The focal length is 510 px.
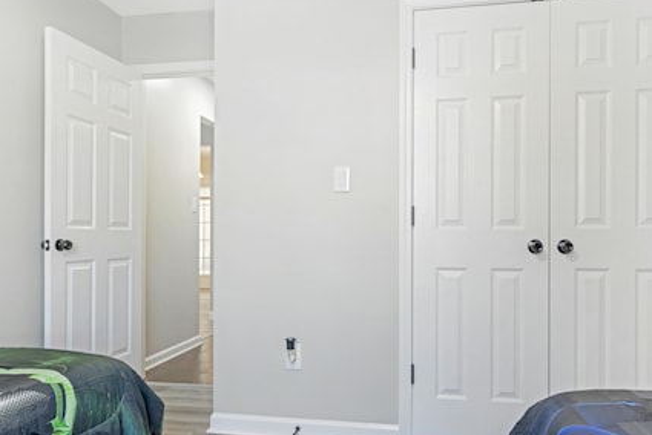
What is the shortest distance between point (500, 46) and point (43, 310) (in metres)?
2.70

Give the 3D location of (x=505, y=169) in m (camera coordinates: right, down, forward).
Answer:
(0.82, -0.22, 2.31)

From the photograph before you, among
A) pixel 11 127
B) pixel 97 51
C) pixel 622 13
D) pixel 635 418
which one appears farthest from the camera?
pixel 97 51

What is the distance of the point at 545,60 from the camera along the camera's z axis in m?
2.28

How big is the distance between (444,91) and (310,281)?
1.10 meters

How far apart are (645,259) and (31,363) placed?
2.33m

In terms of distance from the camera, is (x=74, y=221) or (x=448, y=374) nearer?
(x=448, y=374)

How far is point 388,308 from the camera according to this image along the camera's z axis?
94.0 inches

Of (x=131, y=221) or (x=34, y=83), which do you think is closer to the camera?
(x=34, y=83)

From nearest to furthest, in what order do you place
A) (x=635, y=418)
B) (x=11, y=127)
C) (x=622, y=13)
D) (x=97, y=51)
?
(x=635, y=418) → (x=622, y=13) → (x=11, y=127) → (x=97, y=51)

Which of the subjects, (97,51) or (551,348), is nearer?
(551,348)

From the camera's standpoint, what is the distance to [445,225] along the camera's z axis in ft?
7.75

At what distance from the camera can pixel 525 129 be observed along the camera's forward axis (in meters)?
2.29

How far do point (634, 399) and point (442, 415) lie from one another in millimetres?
1395

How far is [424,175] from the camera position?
2.40 meters

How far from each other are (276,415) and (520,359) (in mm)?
1189

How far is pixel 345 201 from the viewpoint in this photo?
8.08ft

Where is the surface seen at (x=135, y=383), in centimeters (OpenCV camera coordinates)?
(-59, 52, 158)

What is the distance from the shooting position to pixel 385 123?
7.95 ft

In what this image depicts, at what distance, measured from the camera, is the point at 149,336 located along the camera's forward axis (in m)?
3.93

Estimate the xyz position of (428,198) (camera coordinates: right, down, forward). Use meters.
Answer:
(0.49, -0.09, 2.39)

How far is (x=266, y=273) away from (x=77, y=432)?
1.32 metres

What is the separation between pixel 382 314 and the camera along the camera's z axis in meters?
2.40
